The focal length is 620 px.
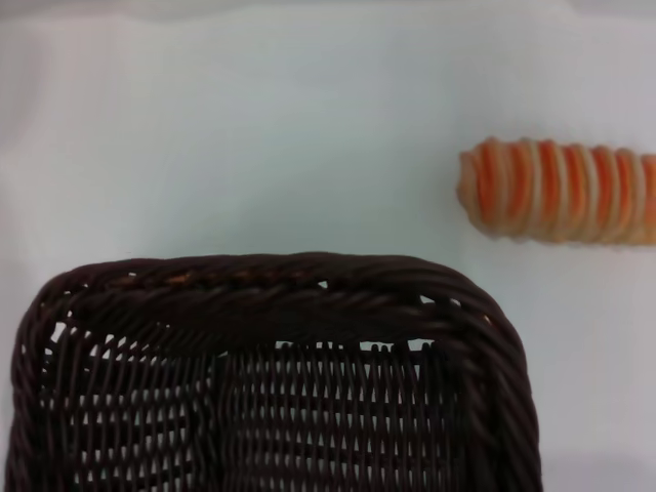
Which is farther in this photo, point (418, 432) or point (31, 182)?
point (31, 182)

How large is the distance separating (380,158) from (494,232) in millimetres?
88

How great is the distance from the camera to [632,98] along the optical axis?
1.475ft

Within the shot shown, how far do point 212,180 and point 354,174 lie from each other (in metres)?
0.09

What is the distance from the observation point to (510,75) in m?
0.44

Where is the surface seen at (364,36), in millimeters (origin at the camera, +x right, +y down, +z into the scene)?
(20, -145, 430)

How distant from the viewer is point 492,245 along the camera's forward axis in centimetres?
40.5

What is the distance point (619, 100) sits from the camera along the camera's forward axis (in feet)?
1.47

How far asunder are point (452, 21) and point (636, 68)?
141 mm

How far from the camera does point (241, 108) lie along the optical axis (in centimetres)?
40.4

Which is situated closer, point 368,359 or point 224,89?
point 368,359

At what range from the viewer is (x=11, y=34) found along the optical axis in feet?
1.29

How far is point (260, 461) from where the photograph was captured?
331 millimetres

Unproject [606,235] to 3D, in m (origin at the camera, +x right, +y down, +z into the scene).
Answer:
(0.172, -0.008, 0.398)

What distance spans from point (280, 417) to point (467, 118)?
23.5cm

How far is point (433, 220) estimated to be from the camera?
0.40 m

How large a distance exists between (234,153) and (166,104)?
5.3 cm

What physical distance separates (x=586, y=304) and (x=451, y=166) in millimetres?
125

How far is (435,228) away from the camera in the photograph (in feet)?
1.32

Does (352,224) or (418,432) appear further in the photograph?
(352,224)

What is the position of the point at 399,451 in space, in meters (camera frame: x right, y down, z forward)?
(0.033, 0.105, 0.320)
